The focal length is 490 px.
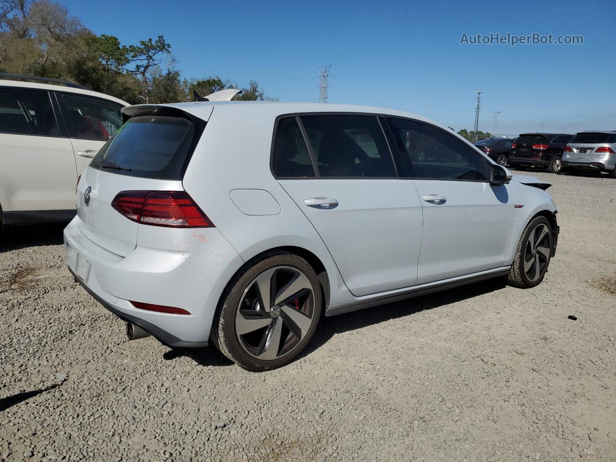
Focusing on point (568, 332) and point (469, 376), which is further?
point (568, 332)

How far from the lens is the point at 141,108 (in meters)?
3.28

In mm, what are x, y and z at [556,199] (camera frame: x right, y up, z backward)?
(5633, 716, -11016)

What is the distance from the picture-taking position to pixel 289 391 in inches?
114

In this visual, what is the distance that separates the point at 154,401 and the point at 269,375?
707 mm

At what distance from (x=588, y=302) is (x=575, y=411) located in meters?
2.12

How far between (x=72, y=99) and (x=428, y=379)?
517 cm

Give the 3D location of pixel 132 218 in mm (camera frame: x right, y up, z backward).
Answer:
(-979, 69, -2709)

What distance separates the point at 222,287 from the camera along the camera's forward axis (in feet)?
8.94

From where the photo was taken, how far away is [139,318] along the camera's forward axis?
272 centimetres

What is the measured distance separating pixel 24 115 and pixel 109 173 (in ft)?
10.6

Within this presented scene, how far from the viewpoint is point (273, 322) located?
303 centimetres

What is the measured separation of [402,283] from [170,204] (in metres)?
1.86

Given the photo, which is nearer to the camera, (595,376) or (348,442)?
(348,442)

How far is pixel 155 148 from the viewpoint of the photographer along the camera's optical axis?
9.65 feet

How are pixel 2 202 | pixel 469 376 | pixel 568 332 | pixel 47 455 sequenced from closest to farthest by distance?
pixel 47 455 → pixel 469 376 → pixel 568 332 → pixel 2 202

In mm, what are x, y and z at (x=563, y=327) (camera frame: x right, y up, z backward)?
(2090, -786, -3971)

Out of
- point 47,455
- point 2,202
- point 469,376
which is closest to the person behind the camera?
point 47,455

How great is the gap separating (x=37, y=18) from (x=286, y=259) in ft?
182

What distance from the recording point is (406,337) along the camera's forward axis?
12.1 feet

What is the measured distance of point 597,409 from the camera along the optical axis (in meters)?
2.81

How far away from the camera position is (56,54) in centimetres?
4241

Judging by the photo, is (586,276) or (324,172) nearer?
(324,172)
